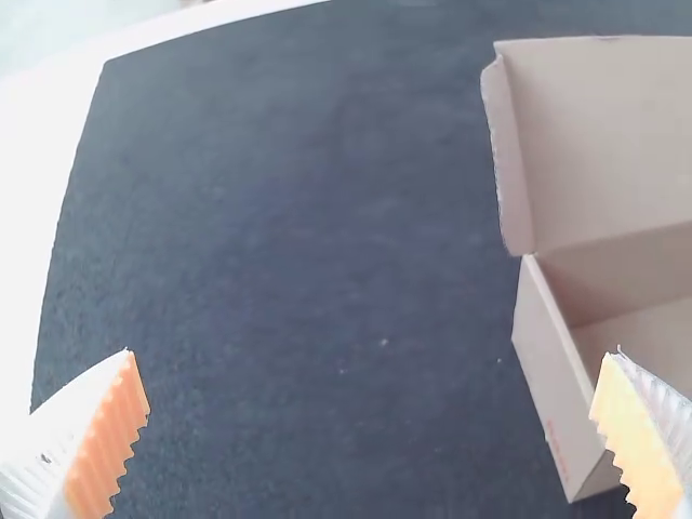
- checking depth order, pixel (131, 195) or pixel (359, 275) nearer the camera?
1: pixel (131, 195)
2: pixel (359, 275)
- 2
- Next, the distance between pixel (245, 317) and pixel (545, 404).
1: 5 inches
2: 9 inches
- 2
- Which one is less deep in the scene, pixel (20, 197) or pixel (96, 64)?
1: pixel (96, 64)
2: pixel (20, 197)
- 2
